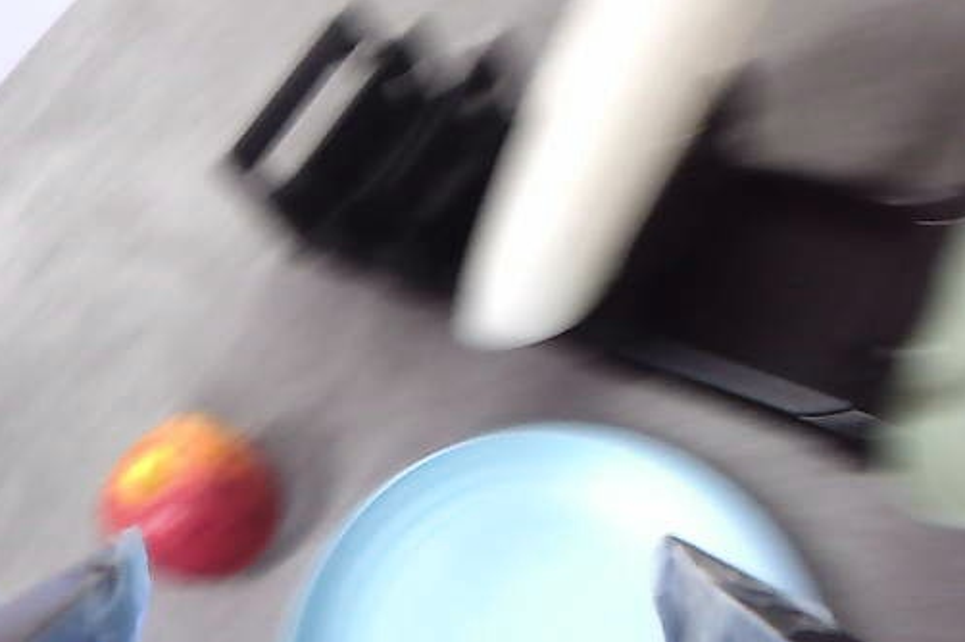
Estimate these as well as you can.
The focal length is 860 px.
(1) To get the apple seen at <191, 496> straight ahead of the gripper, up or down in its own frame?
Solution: Down.
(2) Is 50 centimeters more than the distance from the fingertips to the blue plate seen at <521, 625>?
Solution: Yes.
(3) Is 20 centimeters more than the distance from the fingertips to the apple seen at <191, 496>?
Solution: No.
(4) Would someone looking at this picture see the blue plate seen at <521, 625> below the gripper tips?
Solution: Yes.
